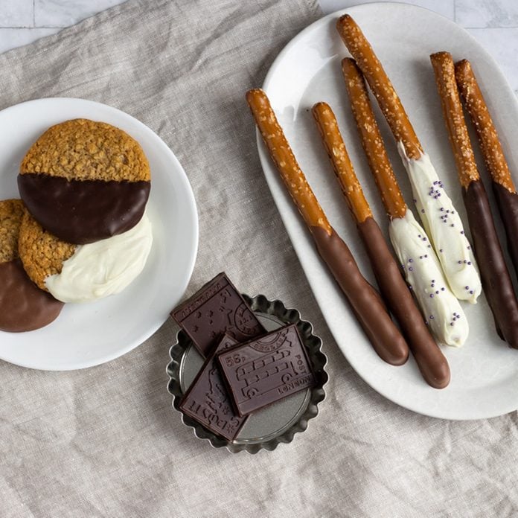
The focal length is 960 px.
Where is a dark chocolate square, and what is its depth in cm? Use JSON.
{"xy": [213, 397], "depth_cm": 59.8}
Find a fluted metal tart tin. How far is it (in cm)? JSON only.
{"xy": [269, 416], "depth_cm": 60.7}
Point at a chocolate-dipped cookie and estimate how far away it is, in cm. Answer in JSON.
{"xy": [83, 260], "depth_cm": 58.2}
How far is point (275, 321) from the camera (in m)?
0.618
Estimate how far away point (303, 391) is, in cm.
60.8
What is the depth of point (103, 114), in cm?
59.9
